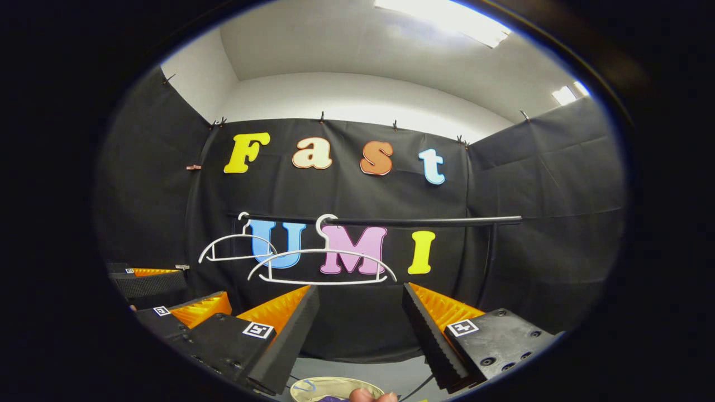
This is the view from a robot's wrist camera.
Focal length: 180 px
Of the surface at x=309, y=274 and the surface at x=427, y=207, which sits deeper in the scene?
surface at x=427, y=207
The surface at x=271, y=166 to the surface at x=382, y=293, how far, in cm? Number only.
104.9
What's the z-distance of the surface at x=382, y=293 from the camera, in cm? Number only.
89.4
Report the depth value at the surface at x=271, y=166. Report lengths in cm. Number only.
92.5
How far off is the surface at x=290, y=120 from whoever took this picture, in cm? Number only.
100.6
How far does the camera sit from the surface at x=267, y=208, in cm? Number only.
88.4
